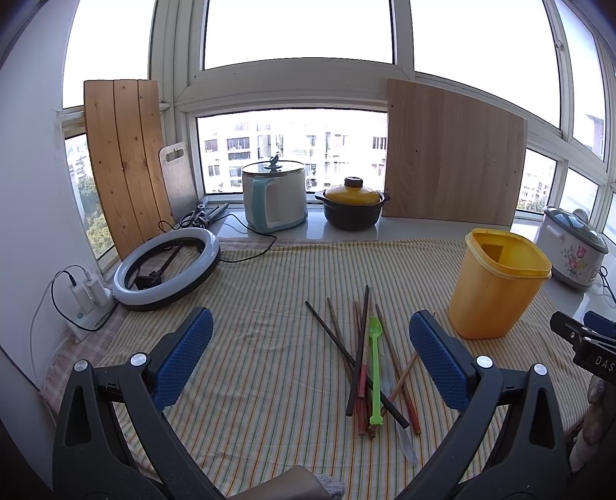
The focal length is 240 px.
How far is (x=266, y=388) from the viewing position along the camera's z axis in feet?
0.79

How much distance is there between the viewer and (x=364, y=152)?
2.315ft

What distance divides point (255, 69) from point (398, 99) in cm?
41.3

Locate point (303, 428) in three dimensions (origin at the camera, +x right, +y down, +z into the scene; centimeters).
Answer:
(-0.5, 20.0, 19.8)

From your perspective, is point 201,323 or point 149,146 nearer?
point 201,323

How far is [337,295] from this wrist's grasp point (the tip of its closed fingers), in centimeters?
27.1

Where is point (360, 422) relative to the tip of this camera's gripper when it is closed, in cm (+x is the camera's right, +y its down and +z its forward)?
(5.5, 15.5, 6.2)

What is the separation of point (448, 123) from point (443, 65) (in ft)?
0.82

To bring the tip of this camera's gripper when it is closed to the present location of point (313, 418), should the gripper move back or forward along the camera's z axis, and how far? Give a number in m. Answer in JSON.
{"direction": "forward", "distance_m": 0.079}

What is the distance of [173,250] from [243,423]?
1.399ft

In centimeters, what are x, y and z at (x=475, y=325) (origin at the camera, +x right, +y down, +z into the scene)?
(24.2, 12.1, 26.8)

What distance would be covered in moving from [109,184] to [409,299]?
0.65m

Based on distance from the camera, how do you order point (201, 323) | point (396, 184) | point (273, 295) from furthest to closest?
point (396, 184) > point (273, 295) > point (201, 323)

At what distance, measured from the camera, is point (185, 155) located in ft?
2.16

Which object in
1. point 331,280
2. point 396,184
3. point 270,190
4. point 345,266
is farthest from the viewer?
point 396,184

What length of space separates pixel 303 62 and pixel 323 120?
0.20m

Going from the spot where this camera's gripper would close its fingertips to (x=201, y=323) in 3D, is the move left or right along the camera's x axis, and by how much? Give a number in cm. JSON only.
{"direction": "left", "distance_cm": 4.7}

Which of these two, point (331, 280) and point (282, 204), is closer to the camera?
point (331, 280)

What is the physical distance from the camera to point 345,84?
1.801 ft

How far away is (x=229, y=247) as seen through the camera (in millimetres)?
523

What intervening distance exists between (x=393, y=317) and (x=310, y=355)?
14.5 centimetres

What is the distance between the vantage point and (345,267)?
45.8 centimetres

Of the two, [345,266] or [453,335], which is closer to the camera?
[453,335]

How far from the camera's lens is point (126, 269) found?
404 millimetres

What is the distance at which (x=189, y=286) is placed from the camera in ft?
1.14

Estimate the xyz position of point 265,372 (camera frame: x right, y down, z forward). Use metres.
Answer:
(-0.054, 0.162, 0.262)

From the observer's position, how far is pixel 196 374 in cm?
24.4
